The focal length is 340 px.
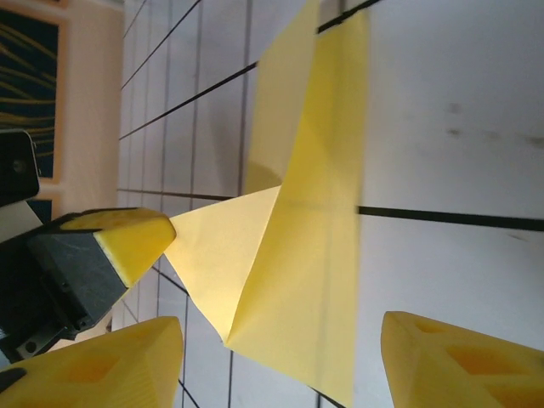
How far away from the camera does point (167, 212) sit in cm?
40.6

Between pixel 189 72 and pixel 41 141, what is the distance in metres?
0.481

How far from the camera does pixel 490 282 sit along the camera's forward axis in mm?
114

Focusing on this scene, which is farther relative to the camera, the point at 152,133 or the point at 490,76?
the point at 152,133

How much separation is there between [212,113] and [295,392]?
0.233 meters

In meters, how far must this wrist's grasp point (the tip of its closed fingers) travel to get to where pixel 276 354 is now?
0.136

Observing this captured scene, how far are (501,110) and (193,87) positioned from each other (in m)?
0.297

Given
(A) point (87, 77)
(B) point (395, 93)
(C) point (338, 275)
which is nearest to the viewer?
(B) point (395, 93)

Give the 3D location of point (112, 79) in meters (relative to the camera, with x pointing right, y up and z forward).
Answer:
(-0.346, 0.279, 0.724)

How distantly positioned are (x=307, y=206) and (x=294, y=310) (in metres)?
0.064

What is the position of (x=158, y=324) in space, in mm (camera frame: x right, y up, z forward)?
(-28, -29, 84)

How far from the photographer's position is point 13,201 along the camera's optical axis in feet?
0.643

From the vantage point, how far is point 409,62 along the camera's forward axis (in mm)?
142

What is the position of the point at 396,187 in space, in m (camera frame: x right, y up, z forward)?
(0.054, 0.009, 0.146)

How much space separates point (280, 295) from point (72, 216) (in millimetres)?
144

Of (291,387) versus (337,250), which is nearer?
(337,250)

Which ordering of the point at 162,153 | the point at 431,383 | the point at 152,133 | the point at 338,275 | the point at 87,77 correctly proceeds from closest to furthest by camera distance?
the point at 431,383
the point at 338,275
the point at 162,153
the point at 152,133
the point at 87,77

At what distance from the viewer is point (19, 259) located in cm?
18.1

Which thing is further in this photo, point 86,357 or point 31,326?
point 31,326

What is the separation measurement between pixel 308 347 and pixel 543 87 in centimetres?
15.8

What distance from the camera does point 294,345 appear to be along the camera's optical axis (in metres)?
0.201

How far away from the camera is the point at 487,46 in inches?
4.60

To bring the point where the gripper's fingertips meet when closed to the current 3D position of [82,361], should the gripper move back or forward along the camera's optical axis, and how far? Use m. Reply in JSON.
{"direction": "back", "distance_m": 0.021}

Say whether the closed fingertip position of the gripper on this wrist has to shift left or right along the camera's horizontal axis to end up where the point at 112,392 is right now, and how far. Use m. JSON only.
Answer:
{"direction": "left", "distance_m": 0.030}

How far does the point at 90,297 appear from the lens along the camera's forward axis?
184 mm

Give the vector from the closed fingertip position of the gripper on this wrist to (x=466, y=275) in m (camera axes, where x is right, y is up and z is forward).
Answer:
(0.069, 0.010, 0.028)

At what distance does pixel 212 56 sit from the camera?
0.310 metres
